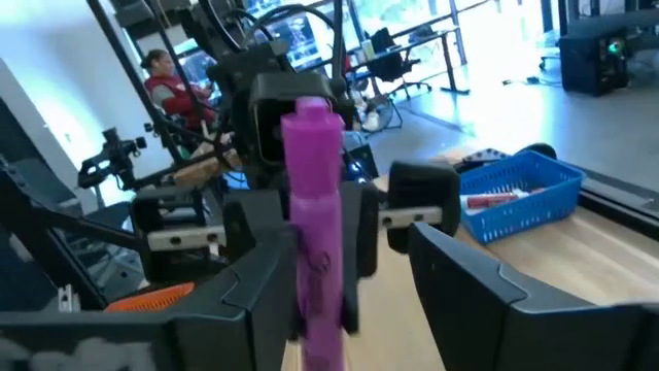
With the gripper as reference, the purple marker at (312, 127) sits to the left.
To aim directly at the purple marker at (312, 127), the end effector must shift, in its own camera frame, up.
